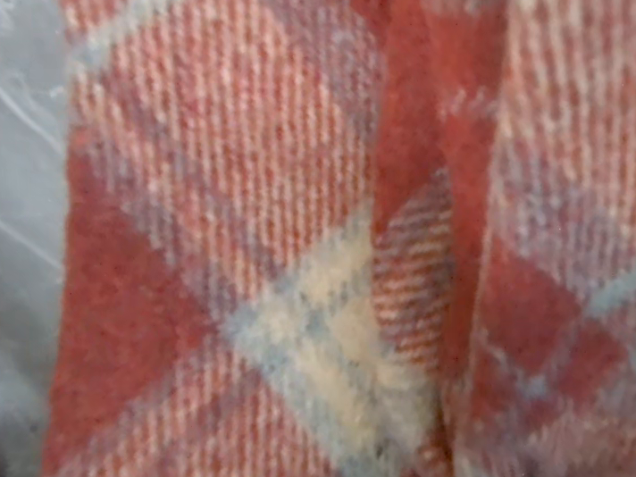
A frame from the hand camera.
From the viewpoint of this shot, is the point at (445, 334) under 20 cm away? yes
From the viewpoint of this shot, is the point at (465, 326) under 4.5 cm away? no
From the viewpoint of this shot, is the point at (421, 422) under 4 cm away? no
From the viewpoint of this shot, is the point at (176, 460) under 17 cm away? yes
